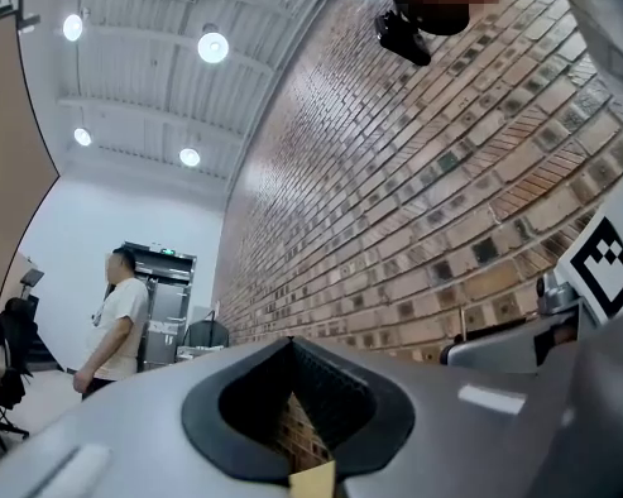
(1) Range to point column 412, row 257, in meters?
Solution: Close to 0.478 m.
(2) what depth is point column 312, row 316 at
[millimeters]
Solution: 771 mm or so.
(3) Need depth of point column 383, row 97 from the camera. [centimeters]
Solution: 64.8 cm.
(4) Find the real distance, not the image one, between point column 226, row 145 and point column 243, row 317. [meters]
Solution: Close to 4.669 m.
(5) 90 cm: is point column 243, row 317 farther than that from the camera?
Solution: yes
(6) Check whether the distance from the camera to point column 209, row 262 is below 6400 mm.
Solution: yes
